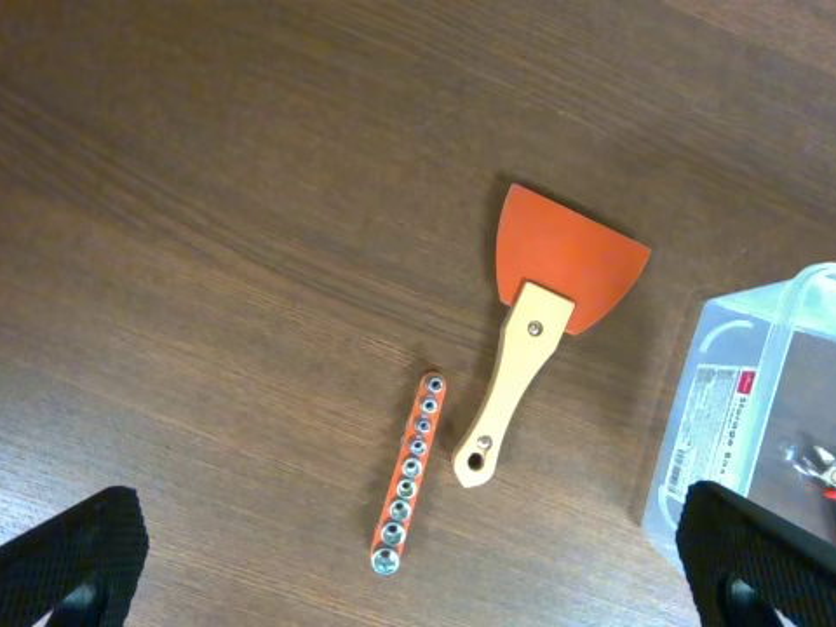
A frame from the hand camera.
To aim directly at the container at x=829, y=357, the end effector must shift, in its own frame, down.
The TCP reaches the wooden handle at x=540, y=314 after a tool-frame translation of 8 centimetres right, 8 centimetres down and 24 centimetres forward.
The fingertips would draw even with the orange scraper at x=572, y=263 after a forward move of 26 centimetres.
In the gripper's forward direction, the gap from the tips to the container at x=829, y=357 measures 25 centimetres.
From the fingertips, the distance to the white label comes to 27 centimetres.
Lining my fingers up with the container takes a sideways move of 28 centimetres right.
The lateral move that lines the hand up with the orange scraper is 10 centimetres right.
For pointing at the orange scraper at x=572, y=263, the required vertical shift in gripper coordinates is down.
